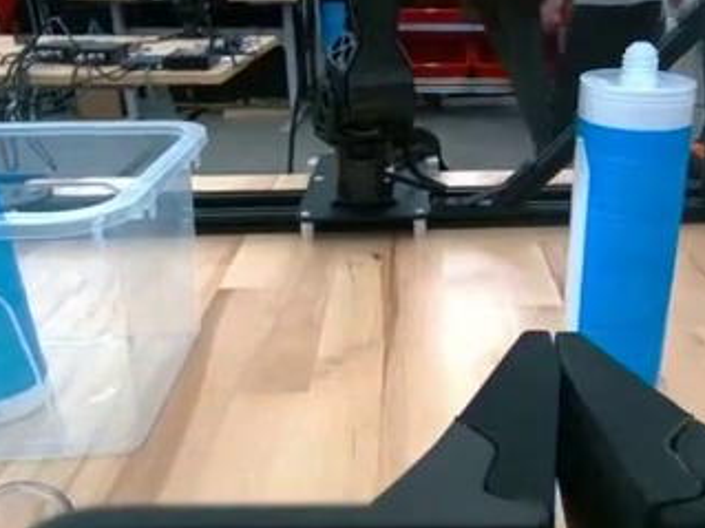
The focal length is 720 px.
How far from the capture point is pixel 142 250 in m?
0.42

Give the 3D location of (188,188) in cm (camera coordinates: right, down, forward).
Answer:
(-10.5, -5.0, 50.0)

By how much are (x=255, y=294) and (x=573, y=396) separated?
0.53 m

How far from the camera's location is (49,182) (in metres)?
0.54

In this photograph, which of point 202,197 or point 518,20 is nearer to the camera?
point 518,20

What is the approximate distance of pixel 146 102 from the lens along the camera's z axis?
2.32m

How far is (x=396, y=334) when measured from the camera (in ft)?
1.74

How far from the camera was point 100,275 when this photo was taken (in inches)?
14.97

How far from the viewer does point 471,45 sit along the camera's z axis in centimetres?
433.3

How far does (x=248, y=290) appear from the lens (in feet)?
2.01

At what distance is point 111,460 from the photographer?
1.406 feet

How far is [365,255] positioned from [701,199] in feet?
1.16

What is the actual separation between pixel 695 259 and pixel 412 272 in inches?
10.20

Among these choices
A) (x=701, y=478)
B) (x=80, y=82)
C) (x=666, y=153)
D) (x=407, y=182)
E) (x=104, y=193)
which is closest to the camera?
(x=701, y=478)

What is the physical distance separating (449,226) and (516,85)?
43.1 centimetres

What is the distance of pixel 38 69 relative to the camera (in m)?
2.00

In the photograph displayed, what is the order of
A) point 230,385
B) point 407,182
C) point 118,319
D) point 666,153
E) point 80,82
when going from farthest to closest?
point 80,82, point 407,182, point 230,385, point 118,319, point 666,153

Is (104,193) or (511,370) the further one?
(104,193)

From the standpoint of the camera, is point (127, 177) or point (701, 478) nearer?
point (701, 478)

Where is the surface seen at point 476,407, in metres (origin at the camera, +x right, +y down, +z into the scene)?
(0.014, 0.016, 0.078)

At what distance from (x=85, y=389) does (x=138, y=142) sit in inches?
7.08

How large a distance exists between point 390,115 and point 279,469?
36.1 centimetres

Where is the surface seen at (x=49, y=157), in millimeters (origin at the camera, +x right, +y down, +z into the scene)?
(-200, -72, 528)
